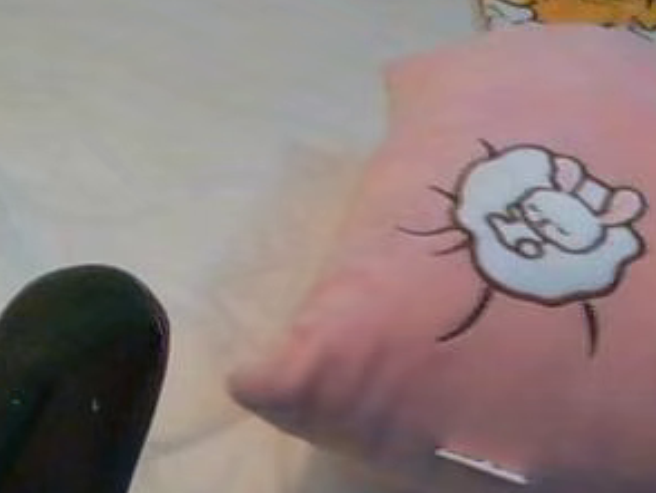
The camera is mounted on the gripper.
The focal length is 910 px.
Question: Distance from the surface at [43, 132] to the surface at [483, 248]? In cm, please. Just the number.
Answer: 43

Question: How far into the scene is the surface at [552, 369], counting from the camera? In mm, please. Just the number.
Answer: 286

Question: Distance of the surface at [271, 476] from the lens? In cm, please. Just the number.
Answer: 38

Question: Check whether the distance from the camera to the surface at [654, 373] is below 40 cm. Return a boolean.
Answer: true

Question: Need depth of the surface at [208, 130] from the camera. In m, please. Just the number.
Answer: 0.69

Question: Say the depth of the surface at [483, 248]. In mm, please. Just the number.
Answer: 315

